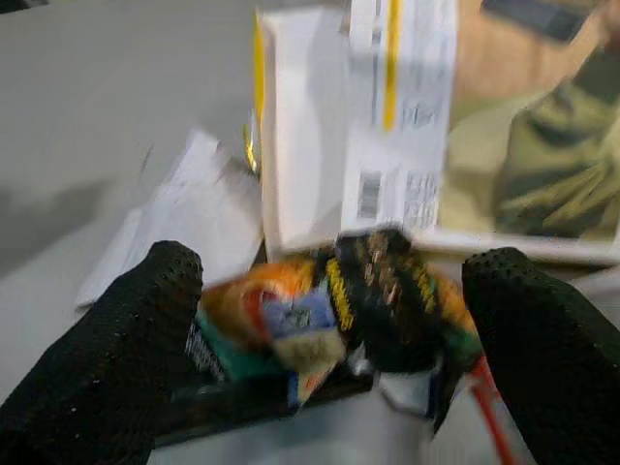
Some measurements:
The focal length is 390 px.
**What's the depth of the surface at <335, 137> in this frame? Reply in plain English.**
Looks like 141 mm.

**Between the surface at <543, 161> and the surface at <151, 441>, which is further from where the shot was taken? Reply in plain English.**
My answer is the surface at <543, 161>.

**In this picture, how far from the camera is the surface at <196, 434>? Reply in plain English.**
The camera is 126 mm from the surface at <196, 434>.

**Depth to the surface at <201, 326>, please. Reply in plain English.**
Its depth is about 129 mm.

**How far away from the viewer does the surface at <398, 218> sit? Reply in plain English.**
138 mm or so.

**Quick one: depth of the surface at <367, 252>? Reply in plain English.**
That's 133 mm.

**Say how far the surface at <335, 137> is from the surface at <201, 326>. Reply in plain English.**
About 79 mm.

